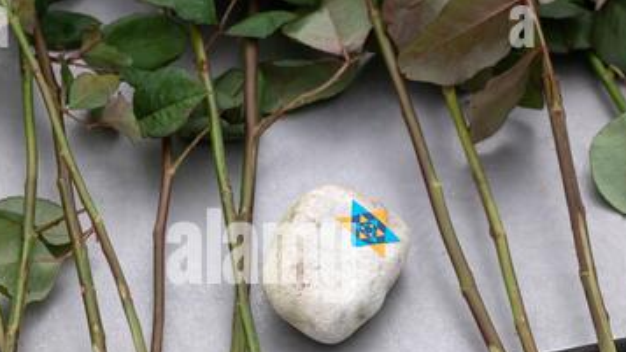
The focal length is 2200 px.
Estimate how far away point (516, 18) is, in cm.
139.7
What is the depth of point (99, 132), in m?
1.50
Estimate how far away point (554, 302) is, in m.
1.44
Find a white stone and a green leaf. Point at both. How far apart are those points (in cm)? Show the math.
White stone: pixel (330, 265), depth ~ 138.6 cm
Green leaf: pixel (4, 258), depth ~ 138.1 cm
Offset in the image plane ~ 20.5 cm
Depth offset = 138.6 - 138.1 = 0.5 cm
Total distance = sqrt(offset in the image plane**2 + depth offset**2) = sqrt(20.5**2 + 0.5**2) = 20.5 cm
